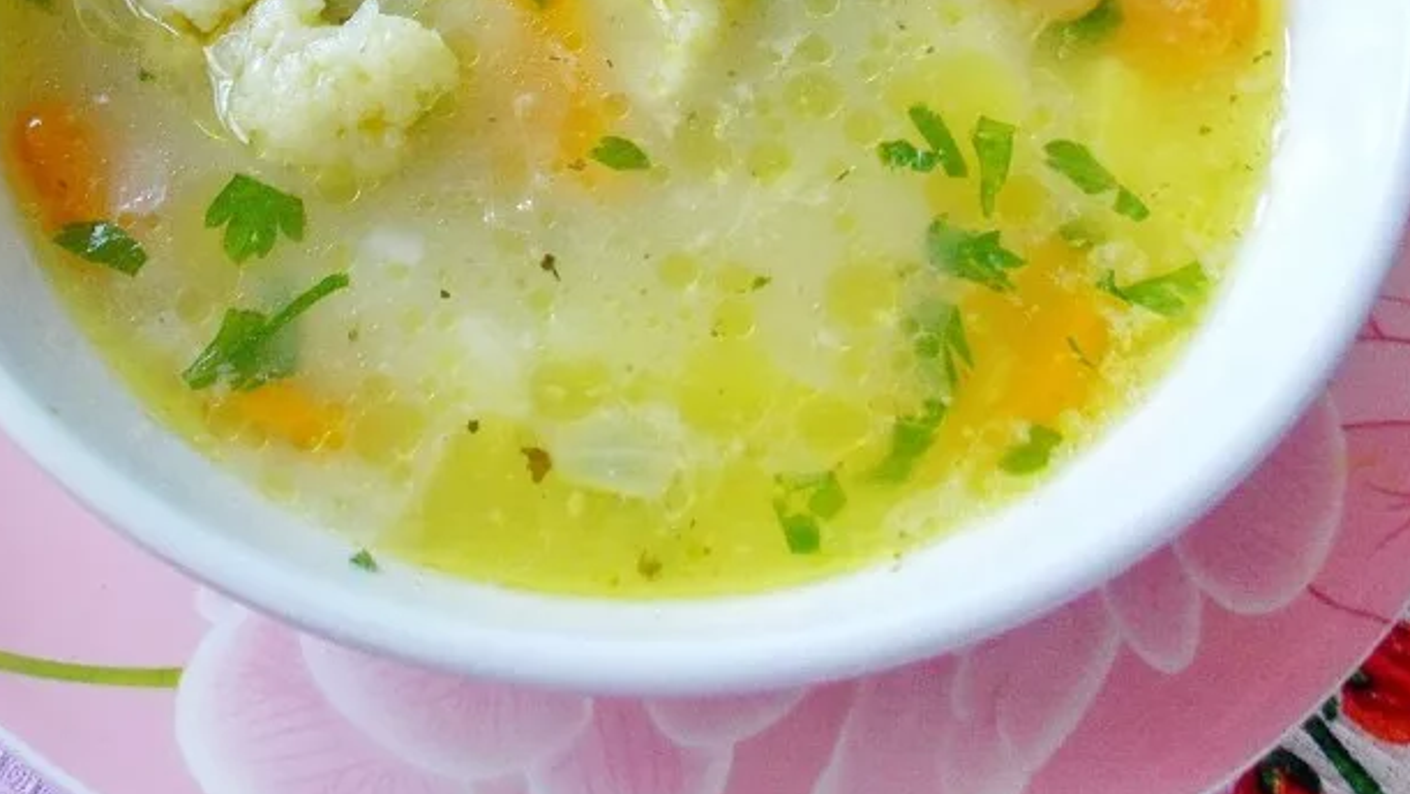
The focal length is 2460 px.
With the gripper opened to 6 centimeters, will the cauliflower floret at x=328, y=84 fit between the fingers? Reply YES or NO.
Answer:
YES
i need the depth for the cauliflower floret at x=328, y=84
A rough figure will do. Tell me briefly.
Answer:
27 centimeters from the camera.
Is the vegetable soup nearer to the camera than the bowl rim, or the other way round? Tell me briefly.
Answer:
The bowl rim, by the look of it.
